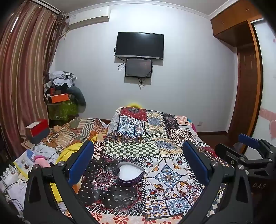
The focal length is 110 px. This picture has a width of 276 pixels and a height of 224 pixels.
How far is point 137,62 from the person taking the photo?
4.775ft

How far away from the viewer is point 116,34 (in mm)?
1387

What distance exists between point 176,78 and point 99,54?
1.304 m

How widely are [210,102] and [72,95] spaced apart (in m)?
2.399

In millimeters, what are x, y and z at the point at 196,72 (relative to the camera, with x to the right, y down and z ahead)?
(988, -656, 1520)

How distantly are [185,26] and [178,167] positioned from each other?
2078mm

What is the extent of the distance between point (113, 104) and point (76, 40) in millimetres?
1449

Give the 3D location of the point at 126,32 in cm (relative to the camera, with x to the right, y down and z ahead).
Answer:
(-18.2, -123.0, 132.7)

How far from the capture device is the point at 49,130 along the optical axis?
858 mm

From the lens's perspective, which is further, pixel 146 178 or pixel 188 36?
pixel 188 36

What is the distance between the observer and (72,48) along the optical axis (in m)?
1.427

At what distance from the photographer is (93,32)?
136.4 centimetres

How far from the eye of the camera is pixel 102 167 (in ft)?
1.135

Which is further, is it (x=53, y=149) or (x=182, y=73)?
(x=182, y=73)

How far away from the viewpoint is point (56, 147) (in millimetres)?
584

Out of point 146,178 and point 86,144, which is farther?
point 146,178

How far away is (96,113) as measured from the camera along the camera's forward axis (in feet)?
5.764
